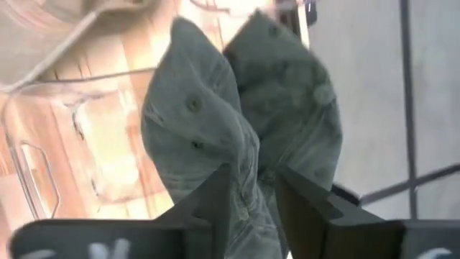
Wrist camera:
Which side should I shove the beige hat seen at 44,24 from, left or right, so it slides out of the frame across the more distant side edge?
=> left
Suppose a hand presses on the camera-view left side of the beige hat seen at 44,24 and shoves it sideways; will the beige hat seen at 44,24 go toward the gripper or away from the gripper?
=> toward the gripper
